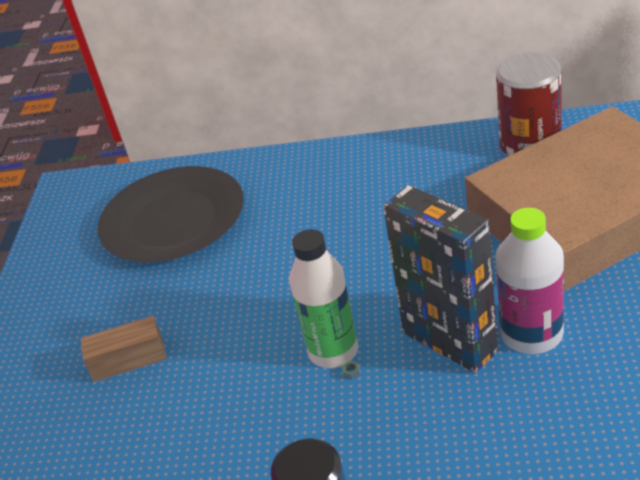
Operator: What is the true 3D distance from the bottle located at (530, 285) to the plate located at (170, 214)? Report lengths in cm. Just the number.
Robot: 49.6
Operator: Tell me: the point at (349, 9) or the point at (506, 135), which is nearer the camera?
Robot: point at (506, 135)
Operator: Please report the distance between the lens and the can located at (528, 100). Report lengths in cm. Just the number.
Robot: 108.5
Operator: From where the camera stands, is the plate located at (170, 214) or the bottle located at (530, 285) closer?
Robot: bottle
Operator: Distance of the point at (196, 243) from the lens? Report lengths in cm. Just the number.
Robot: 111.3
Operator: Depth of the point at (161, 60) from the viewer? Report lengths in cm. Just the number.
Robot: 158.7
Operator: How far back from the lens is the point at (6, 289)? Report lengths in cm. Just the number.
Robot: 112.6
